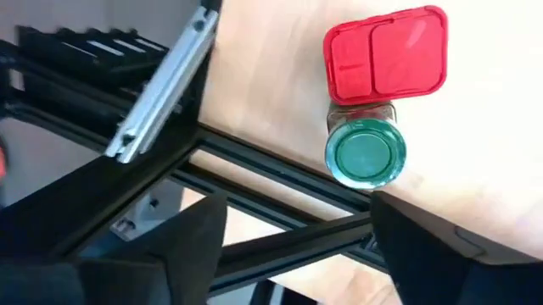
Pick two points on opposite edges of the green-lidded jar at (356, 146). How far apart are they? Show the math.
Physical span: about 4.1 cm
Edge pixels: (326, 146), (405, 146)
Span in the image = 405 - 326 = 79 px
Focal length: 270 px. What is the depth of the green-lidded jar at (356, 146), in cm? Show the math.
Depth = focal length * physical span / span in the image = 270 * 4.1 / 79 = 14.0 cm
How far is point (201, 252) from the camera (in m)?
0.08
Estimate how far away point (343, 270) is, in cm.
32.1
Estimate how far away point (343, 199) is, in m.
0.27
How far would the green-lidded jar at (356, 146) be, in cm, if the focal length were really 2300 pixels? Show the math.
Depth = focal length * physical span / span in the image = 2300 * 4.1 / 79 = 119.4 cm
